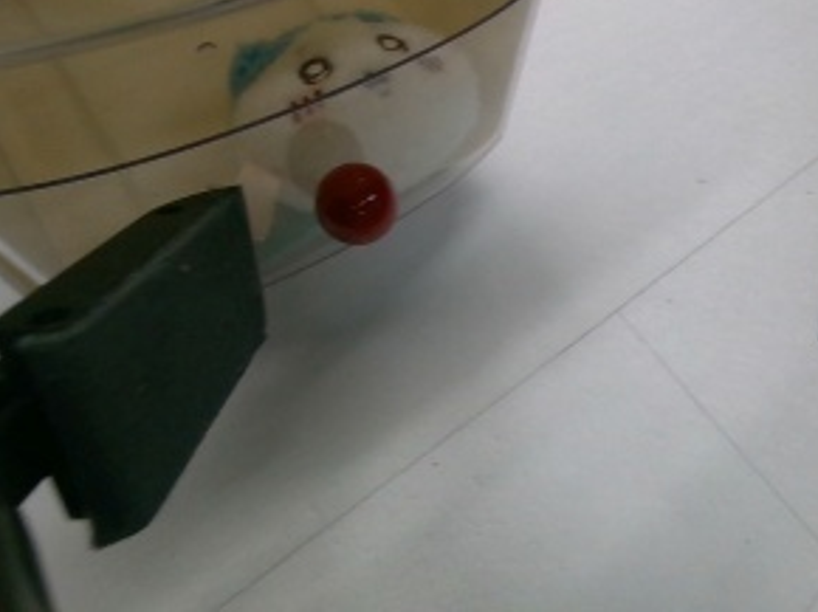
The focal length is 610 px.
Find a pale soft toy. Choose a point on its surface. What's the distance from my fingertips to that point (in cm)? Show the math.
Where the fingertips would meet: at (529, 247), depth ≈ 10.8 cm
Pale soft toy: at (376, 94), depth ≈ 14.3 cm
Forward = object depth - fingertip depth = 14.3 - 10.8 = 3.5 cm
Right of the fingertips ≈ -3.4 cm
Down from the fingertips ≈ -3.7 cm
Total distance = sqrt(forward^2 + right^2 + down^2) = sqrt(3.5^2 + (-3.4)^2 + (-3.7)^2) = 6.1 cm
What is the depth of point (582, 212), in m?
0.204
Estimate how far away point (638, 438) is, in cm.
17.2
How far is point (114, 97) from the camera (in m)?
0.172
